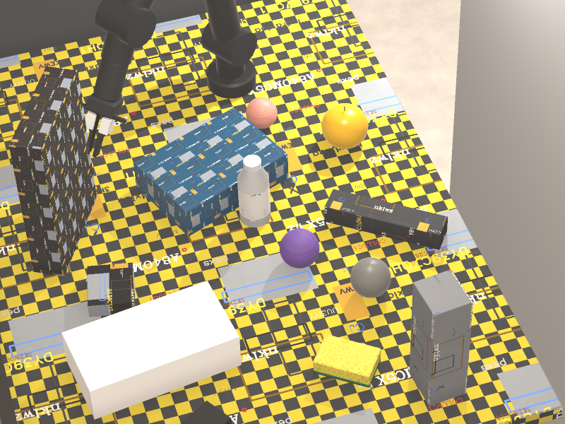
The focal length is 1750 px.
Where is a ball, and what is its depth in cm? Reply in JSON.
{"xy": [299, 248], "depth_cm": 288.1}
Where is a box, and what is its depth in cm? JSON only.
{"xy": [110, 288], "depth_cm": 287.1}
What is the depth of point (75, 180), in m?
2.91
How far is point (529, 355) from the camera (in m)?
2.79
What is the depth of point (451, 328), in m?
2.60
